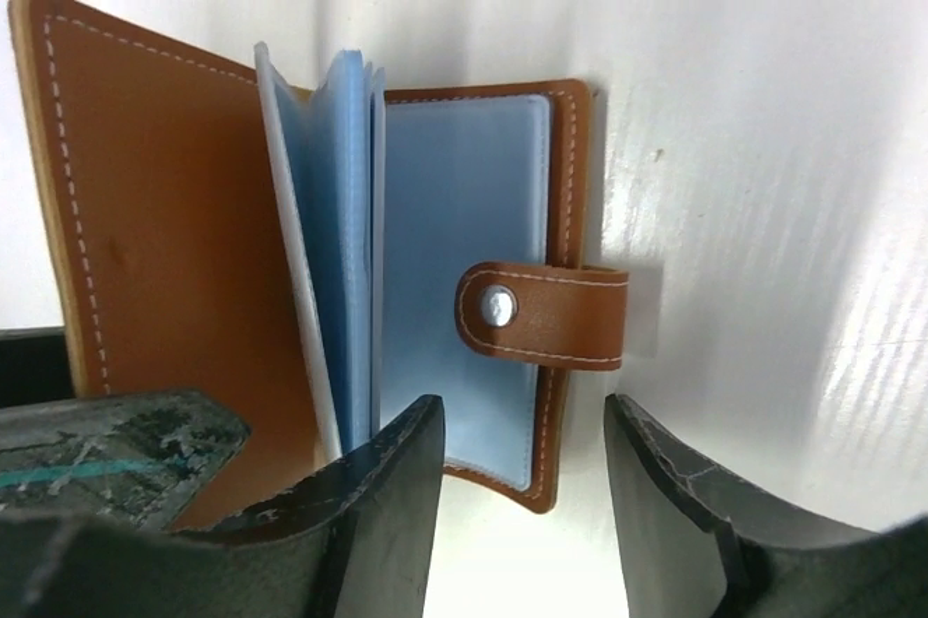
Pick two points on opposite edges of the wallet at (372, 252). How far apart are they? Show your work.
Physical span ≈ 9.8 cm
Endpoints: (54, 264), (582, 245)
Span in pixels = √((582 - 54)² + (264 - 245)²) = 528 px
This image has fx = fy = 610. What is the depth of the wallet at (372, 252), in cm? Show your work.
Depth = focal length · physical span / span in pixels = 610 · 9.8 / 528 = 11.3 cm
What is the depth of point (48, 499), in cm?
8.8
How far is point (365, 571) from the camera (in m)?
0.076
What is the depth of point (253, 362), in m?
0.126
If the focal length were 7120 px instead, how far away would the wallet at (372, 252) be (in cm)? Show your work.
Depth = focal length · physical span / span in pixels = 7120 · 9.8 / 528 = 132.2 cm
